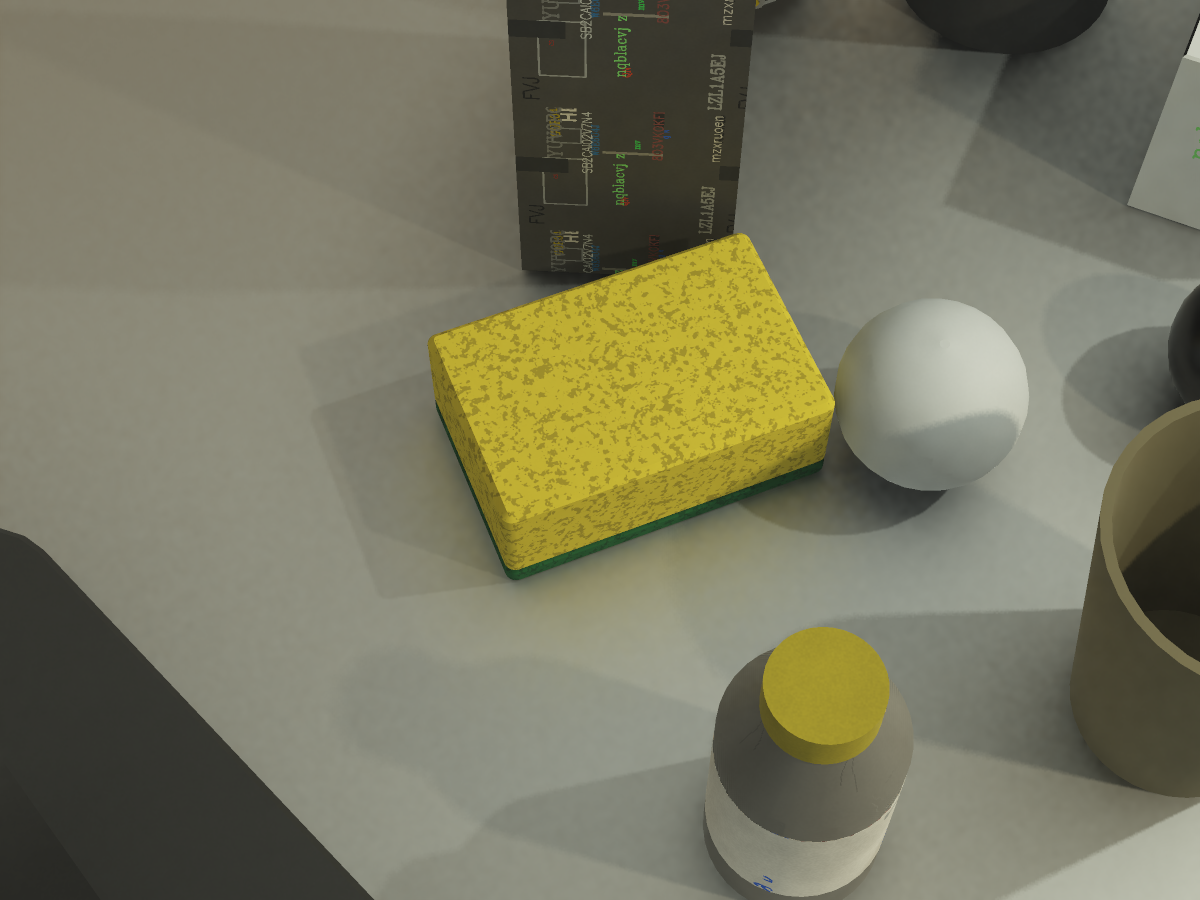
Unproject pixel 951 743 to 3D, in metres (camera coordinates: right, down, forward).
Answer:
(0.100, 0.083, 0.596)

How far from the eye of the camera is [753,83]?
2.330ft

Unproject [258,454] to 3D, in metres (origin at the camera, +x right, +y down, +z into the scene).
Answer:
(-0.105, 0.001, 0.641)

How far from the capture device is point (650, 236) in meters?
0.65

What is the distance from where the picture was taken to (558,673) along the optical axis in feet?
1.99

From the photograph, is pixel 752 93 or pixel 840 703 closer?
pixel 840 703

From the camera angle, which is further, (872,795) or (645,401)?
(645,401)

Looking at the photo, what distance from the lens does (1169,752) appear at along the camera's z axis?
55.2 cm

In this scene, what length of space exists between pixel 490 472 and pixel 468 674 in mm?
61

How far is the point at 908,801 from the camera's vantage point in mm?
587

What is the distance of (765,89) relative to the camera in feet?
2.33

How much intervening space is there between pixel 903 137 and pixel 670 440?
165mm

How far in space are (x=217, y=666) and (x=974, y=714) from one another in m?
0.22

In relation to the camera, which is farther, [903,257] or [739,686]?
[903,257]

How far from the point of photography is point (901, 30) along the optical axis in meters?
0.72

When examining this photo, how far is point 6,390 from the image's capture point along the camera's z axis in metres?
0.65

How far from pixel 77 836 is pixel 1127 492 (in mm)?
296

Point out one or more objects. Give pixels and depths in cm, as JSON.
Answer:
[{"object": "sponge", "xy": [629, 404], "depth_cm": 60.3}]
